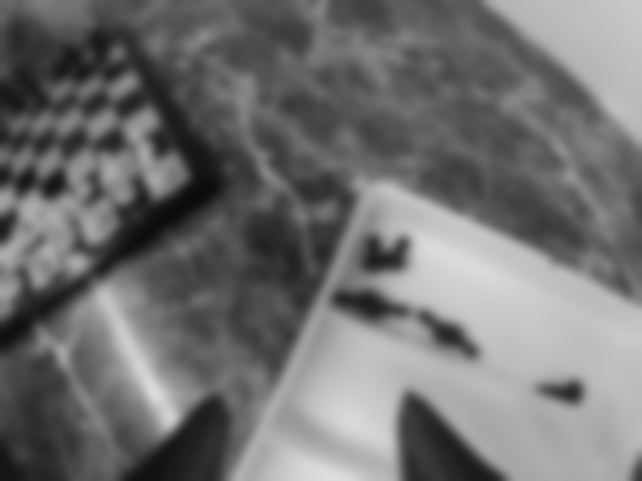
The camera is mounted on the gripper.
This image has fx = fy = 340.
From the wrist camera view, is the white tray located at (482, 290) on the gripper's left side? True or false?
false
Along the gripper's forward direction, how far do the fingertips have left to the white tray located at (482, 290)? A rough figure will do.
approx. 120 mm
